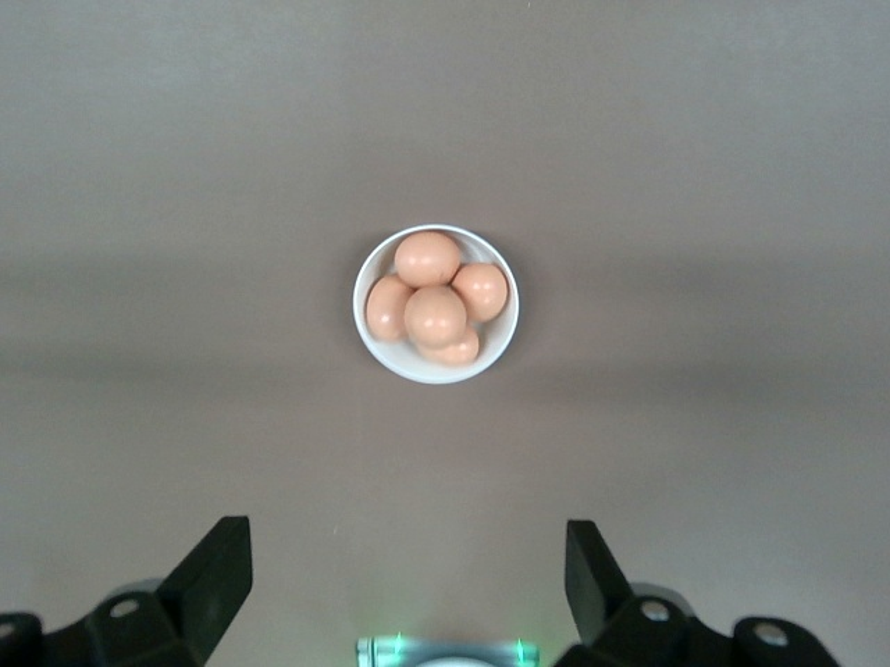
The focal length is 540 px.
I want to know how far the egg at 427,256 is from the camera.
A) 372 mm B) 170 mm
A
Does the egg at 427,256 measure wider than 60 mm across?
A) No B) Yes
A
